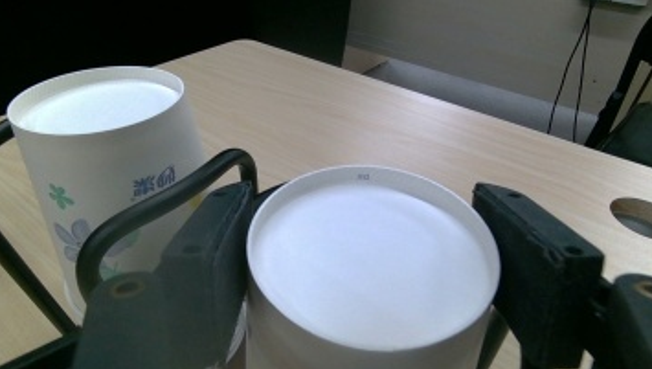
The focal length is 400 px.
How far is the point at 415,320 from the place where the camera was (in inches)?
2.72

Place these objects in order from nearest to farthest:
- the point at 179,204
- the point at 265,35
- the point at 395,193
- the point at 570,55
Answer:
the point at 395,193
the point at 179,204
the point at 265,35
the point at 570,55

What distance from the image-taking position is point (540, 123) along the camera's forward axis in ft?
4.599

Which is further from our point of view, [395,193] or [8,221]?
[8,221]

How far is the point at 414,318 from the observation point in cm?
6.9

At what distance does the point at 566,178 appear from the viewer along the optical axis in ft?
1.134

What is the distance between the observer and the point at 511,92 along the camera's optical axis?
1.426m

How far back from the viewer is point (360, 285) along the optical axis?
75 mm

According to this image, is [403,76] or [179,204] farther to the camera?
[403,76]

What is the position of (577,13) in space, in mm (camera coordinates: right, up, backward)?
(756, 513, -1194)

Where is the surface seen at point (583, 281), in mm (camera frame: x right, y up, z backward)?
(44, -17, -68)

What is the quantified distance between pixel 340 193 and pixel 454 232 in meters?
0.027

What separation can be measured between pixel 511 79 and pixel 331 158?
127.7 cm

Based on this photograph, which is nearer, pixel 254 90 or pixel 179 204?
pixel 179 204

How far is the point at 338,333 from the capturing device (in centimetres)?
6.7

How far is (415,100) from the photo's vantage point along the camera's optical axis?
1.511ft

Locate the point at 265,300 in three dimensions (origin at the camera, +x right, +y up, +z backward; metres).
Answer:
(-0.011, -0.021, -0.072)

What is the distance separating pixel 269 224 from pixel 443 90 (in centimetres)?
163.2

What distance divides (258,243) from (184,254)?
1.8cm

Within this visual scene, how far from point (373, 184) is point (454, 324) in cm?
4.0

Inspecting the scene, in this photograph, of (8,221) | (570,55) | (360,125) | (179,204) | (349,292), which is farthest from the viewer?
(570,55)

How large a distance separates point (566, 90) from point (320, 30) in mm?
837

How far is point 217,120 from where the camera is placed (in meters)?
0.415
